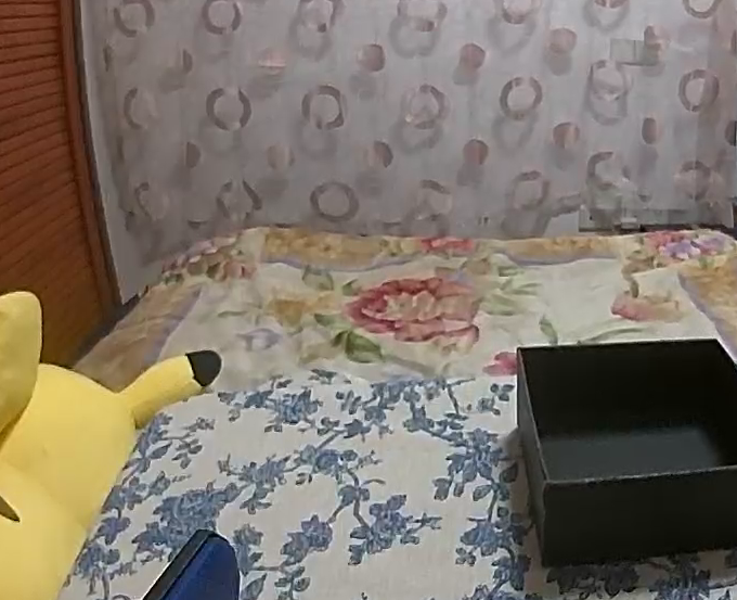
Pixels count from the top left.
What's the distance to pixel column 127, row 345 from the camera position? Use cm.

Depth: 111.0 cm.

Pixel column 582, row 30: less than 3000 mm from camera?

yes

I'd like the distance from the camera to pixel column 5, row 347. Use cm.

58.1 cm from the camera.

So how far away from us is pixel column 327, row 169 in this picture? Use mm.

Pixel column 327, row 169 sits about 2209 mm away.

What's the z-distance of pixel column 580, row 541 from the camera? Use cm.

Approximately 28.9 cm.

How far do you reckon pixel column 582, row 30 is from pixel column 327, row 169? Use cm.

Around 95.6 cm.

